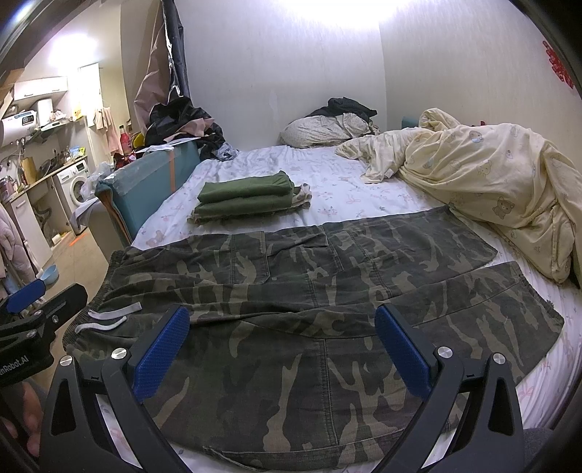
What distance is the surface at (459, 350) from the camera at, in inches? 9 inches
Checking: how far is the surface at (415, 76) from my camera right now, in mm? 978 millimetres
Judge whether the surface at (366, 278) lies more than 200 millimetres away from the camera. yes
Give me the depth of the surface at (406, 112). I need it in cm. 124 centimetres
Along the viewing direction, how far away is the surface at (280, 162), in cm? 112 centimetres
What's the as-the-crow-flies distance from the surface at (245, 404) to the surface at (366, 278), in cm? 29 centimetres
